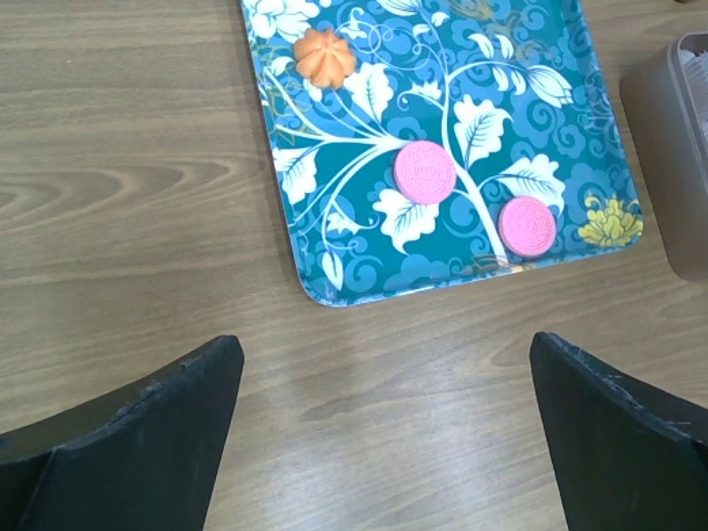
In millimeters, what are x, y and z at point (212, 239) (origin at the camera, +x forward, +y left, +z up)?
(331, 86, 16)

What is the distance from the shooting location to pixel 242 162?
0.344 m

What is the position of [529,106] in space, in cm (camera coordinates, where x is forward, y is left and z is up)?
(39.8, -13.3, 12.1)

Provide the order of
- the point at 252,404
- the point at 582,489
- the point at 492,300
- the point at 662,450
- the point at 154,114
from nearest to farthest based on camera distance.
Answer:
the point at 662,450 → the point at 582,489 → the point at 252,404 → the point at 154,114 → the point at 492,300

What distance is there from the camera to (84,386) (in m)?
0.300

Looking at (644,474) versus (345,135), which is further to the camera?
(345,135)

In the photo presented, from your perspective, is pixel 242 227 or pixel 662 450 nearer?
pixel 662 450

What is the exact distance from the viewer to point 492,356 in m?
0.356

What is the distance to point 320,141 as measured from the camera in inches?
13.95

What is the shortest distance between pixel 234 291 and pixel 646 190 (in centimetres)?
32.9

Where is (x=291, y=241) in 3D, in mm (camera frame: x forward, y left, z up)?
(328, 38, 15)

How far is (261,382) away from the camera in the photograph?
1.051ft

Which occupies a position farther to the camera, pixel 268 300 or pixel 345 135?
pixel 345 135

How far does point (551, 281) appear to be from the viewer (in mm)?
377

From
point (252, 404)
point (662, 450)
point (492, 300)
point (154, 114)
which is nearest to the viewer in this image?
point (662, 450)

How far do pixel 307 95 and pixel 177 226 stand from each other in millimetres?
121

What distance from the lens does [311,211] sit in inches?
13.56

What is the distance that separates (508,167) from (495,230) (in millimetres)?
50

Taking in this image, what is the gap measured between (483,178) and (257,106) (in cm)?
16.2

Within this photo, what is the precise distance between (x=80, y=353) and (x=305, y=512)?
0.514 feet

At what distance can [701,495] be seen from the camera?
0.064 meters

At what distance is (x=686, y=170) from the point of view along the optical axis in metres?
0.377

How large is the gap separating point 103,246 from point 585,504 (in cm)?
29.2
